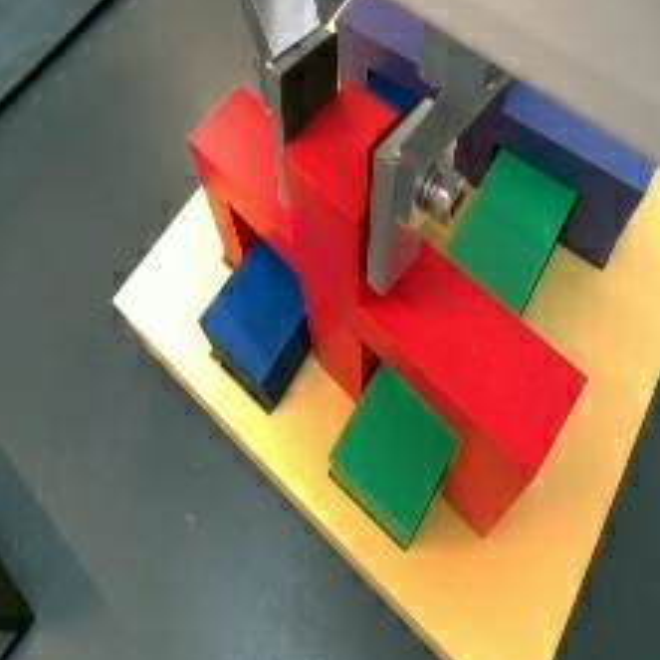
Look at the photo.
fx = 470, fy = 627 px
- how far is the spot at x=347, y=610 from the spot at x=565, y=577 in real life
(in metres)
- ~0.102 metres
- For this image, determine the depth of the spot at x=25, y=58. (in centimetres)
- It's about 37.1 centimetres away.
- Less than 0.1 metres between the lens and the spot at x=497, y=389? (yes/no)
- no
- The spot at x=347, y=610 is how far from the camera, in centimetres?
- It's roughly 23.3 centimetres from the lens.
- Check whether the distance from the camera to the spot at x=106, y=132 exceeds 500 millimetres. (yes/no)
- no
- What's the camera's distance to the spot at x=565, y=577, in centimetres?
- About 18.2 centimetres from the camera.
